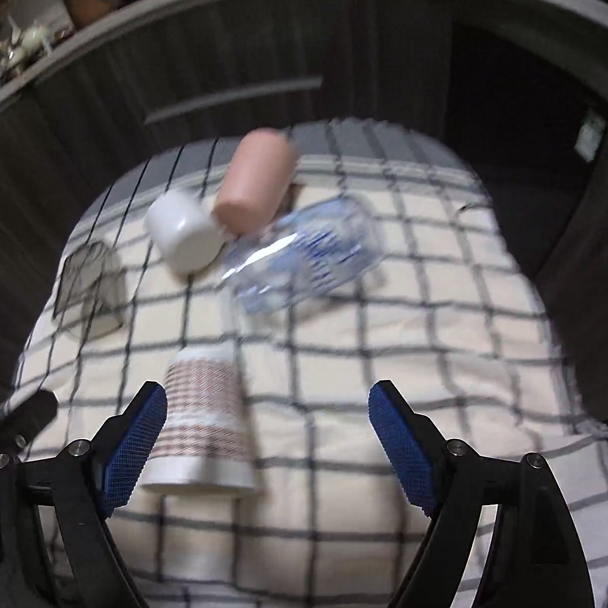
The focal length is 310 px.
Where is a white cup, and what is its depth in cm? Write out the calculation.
Pixel: (187, 236)
Opposite edges: (159, 252), (205, 211)
Size in pixels = √((205 − 159)² + (252 − 211)²) = 62 px
True size ≈ 5.8 cm
Depth = focal length × true size ÷ size in pixels = 310 × 5.8 ÷ 62 = 29.0 cm
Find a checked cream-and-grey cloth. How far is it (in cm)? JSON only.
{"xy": [446, 319], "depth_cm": 22.5}
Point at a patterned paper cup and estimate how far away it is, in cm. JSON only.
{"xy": [200, 452], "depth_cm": 15.4}
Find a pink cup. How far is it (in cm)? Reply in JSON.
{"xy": [258, 176], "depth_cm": 28.6}
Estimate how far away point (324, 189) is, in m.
0.34
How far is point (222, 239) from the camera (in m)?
0.29
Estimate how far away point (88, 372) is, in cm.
26.3
